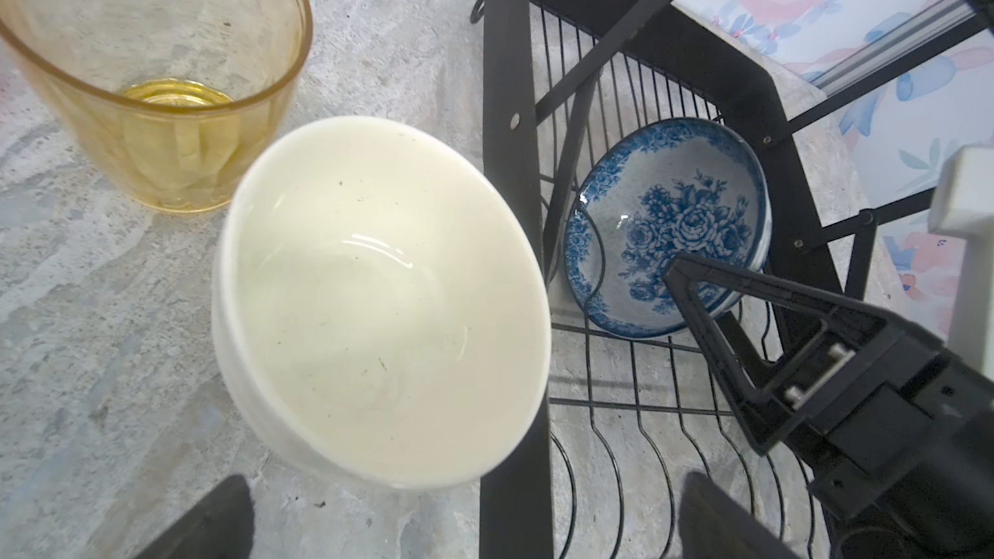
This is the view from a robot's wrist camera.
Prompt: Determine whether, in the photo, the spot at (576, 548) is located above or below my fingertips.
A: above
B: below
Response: B: below

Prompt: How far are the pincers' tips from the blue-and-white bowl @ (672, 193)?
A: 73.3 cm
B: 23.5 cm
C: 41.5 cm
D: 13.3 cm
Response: B: 23.5 cm

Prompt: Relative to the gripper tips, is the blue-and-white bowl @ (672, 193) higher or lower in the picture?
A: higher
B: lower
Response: A: higher

